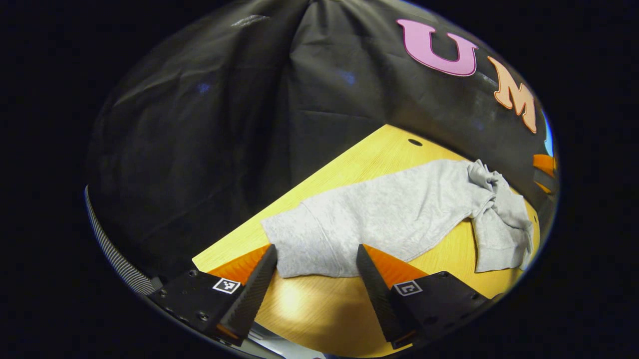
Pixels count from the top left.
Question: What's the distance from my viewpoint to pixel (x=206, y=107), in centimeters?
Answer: 27.2 centimeters.

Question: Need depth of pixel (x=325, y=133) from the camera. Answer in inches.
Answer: 23.9 inches.

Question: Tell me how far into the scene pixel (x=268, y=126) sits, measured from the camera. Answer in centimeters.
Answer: 50.2 centimeters.

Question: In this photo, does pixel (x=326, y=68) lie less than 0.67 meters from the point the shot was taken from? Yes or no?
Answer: Yes.

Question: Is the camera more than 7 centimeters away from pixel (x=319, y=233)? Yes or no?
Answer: Yes.

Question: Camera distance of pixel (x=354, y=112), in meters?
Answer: 0.536 meters.

